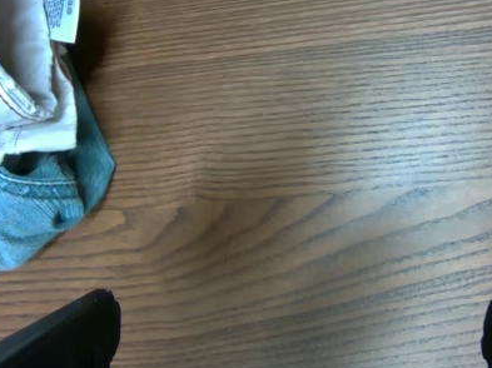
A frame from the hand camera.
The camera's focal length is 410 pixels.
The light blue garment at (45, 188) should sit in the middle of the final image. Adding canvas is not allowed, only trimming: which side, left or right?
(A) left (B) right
B
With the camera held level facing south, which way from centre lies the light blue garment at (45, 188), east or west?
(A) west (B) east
B
